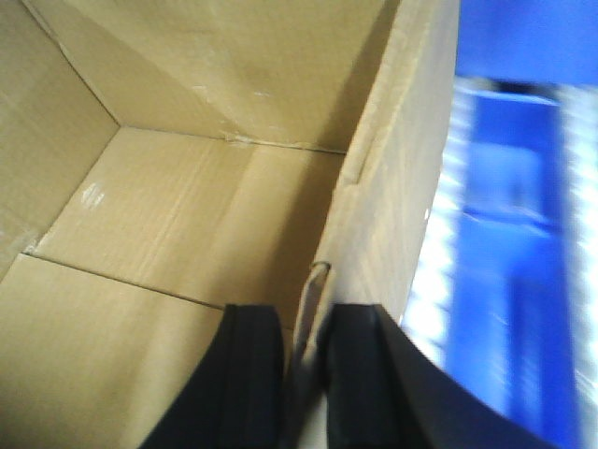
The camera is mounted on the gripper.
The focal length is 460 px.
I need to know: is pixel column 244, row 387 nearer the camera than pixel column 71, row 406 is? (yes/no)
Yes
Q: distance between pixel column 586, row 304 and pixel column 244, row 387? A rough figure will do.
Somewhere around 38 cm.
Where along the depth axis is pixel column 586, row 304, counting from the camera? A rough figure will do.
That's 37 cm.
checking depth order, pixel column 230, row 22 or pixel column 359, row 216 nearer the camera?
It's pixel column 359, row 216.
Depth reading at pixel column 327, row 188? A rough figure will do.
36 cm or so.
